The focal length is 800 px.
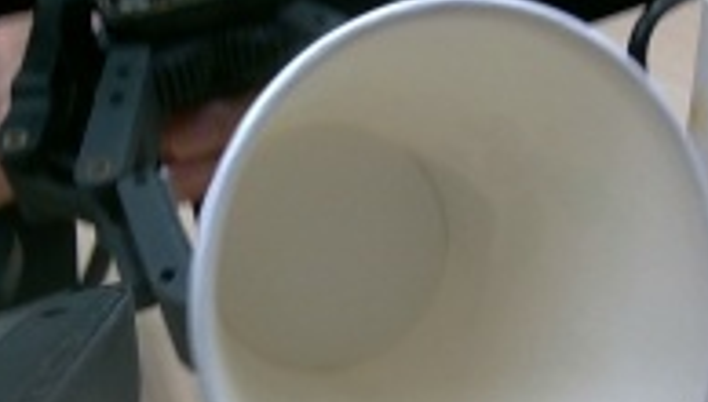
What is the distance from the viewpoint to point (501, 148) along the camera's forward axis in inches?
5.73

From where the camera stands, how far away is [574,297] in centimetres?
14.5

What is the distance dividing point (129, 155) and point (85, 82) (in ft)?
0.134

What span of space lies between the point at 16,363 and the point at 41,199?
0.101m

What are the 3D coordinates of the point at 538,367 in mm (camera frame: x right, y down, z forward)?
(35, 31, 147)

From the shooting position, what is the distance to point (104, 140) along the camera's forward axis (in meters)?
0.165

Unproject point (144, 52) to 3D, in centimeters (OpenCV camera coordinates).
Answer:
(-4.9, -3.5, 19.3)

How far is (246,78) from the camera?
0.210 meters

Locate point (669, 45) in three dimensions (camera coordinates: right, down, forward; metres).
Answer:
(0.210, -0.102, 0.533)

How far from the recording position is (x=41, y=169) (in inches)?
6.59

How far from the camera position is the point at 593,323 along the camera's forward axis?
142 mm

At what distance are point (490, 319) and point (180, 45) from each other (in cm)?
10.4

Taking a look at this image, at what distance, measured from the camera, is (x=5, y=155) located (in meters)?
0.165

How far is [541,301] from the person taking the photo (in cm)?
15.0

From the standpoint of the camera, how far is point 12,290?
40.9 cm
